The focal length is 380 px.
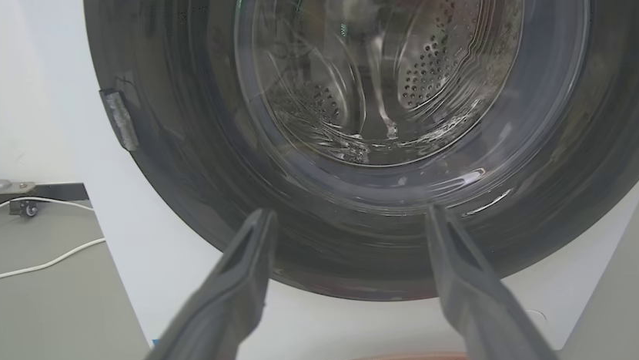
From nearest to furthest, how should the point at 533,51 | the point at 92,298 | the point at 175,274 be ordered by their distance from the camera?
the point at 533,51, the point at 175,274, the point at 92,298

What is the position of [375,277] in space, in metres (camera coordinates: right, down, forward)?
(0.059, 0.105, 0.402)

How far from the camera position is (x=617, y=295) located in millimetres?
684

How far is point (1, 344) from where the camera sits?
0.69 meters

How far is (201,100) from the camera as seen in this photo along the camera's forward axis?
32.8 centimetres

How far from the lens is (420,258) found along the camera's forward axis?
1.288ft

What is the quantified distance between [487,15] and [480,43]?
0.03 meters

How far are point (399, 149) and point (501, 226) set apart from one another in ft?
0.45

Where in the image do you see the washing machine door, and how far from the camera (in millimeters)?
(186, 157), 337 millimeters

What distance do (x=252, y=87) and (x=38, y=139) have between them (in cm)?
90.0

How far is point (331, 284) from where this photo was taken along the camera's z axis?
405mm

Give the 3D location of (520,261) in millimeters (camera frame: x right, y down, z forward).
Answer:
(215, 88, 380)

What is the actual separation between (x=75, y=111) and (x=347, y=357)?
437mm

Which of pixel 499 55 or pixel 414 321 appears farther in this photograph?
pixel 414 321

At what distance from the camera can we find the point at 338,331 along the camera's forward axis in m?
0.50

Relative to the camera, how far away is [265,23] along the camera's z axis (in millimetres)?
328

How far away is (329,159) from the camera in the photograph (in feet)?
1.33

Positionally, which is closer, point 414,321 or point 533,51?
point 533,51
